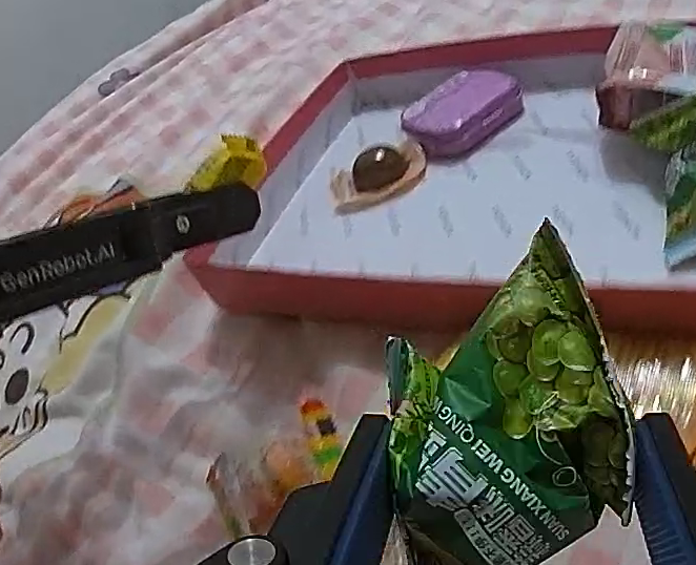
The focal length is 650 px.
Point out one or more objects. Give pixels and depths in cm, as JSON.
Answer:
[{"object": "green snack bag", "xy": [519, 442], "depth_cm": 10.1}]

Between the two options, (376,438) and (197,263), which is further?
(197,263)

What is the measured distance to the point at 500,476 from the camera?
0.334 feet

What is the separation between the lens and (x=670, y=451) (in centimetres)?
9.1

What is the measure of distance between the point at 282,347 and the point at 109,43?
5.743 feet

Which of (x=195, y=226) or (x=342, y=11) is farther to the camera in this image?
(x=342, y=11)

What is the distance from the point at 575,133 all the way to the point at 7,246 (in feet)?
0.80

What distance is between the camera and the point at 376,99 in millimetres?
381

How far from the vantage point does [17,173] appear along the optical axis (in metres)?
0.56

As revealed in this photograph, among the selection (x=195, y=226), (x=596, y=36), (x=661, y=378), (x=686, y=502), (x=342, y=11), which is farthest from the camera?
(x=342, y=11)

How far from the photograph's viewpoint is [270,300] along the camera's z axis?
0.27 meters

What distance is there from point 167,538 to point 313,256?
0.14 m

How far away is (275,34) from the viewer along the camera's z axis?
58.2 centimetres

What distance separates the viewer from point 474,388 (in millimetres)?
105

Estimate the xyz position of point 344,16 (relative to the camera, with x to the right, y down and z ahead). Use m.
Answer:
(-0.013, -0.241, 0.558)

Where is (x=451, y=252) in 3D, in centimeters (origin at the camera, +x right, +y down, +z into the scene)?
(4.2, -1.2, 26.3)

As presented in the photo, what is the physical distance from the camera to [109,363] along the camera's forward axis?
1.026 ft

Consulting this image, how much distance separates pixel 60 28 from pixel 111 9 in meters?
0.18
